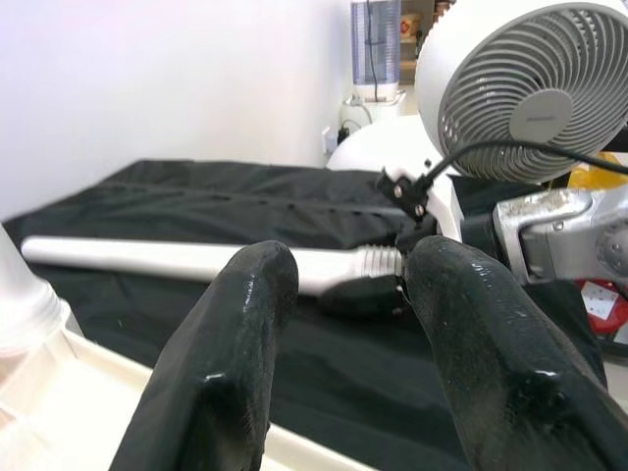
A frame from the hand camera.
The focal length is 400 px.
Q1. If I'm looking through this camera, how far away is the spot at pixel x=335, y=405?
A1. 24.7 centimetres.

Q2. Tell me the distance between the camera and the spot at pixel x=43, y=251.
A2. 40.8 centimetres.

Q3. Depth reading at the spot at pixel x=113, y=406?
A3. 25.0 centimetres.

